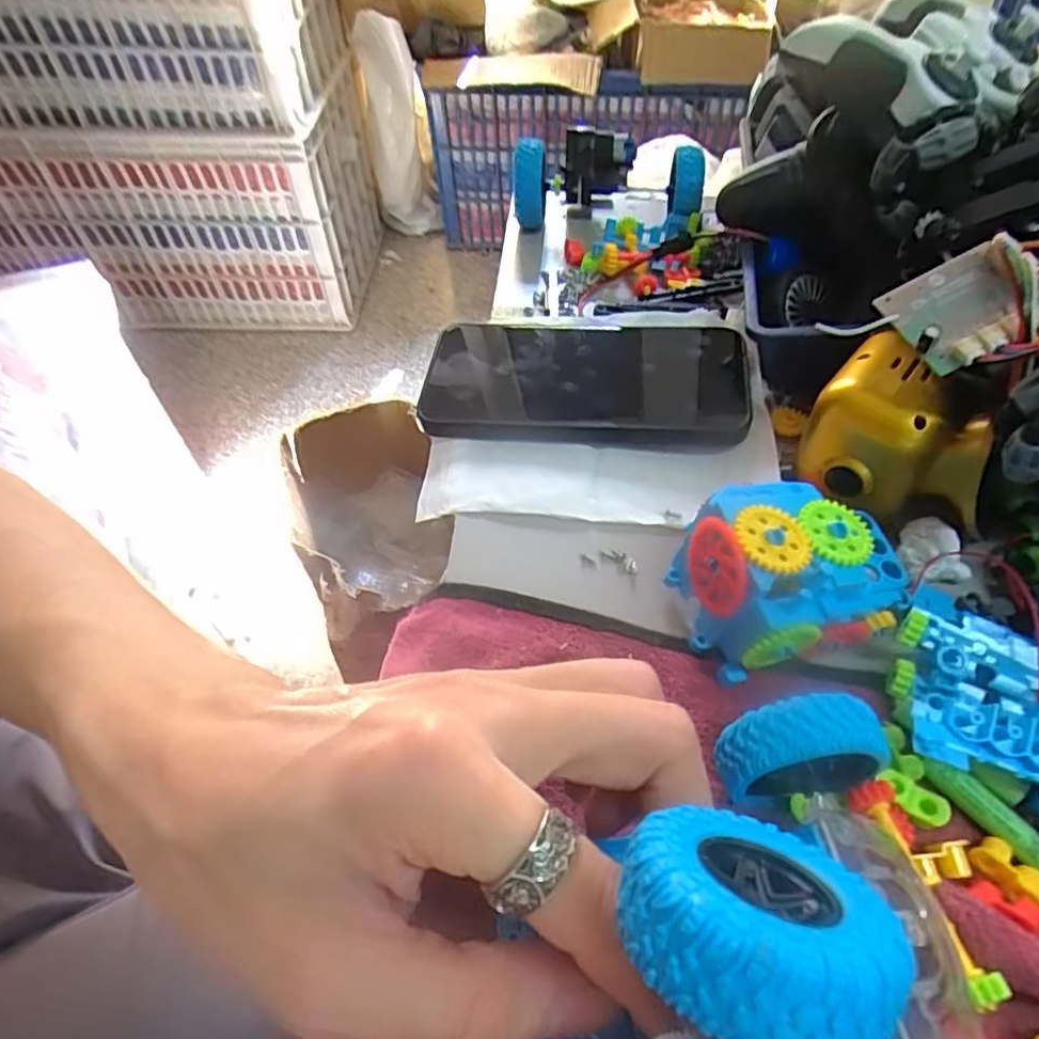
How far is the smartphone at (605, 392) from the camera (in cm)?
32.0
